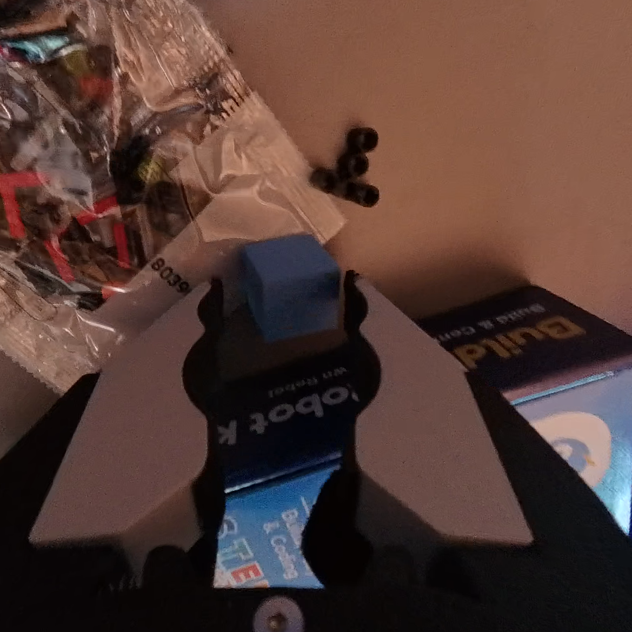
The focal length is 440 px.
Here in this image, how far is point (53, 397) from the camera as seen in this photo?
17.2 centimetres

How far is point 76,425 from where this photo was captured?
7.6 centimetres

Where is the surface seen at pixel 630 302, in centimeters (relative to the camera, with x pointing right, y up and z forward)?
(13.3, 0.5, 19.8)

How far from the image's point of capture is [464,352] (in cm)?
15.6

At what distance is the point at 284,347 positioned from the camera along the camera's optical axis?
181 mm

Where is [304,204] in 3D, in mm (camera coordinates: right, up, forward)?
(-5, 39, 154)

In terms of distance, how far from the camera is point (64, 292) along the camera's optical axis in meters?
0.149

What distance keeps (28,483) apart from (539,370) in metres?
0.135

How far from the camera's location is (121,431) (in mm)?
75

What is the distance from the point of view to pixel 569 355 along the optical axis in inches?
5.52

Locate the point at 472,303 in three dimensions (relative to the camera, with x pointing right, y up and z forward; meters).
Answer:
(0.063, 0.005, 0.184)

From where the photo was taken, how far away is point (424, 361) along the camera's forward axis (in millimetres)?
98

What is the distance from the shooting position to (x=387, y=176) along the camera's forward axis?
158 mm

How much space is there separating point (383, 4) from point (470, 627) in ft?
0.508
